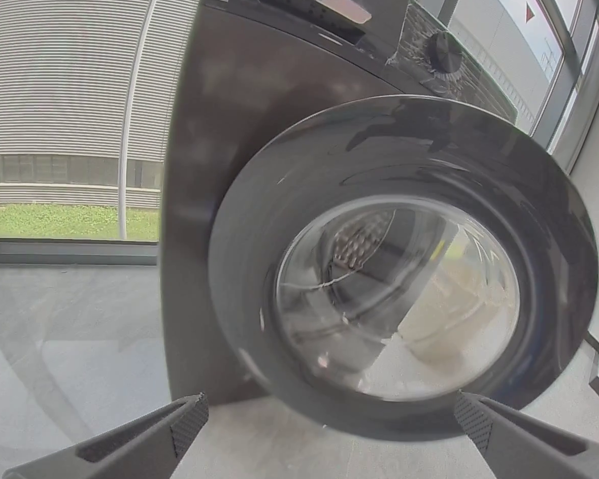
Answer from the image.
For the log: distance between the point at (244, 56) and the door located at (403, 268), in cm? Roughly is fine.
47 cm

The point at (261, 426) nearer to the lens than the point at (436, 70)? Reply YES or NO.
NO

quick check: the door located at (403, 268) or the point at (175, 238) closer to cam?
the point at (175, 238)

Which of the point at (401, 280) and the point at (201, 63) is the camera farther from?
the point at (401, 280)

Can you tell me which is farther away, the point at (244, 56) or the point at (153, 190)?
the point at (153, 190)

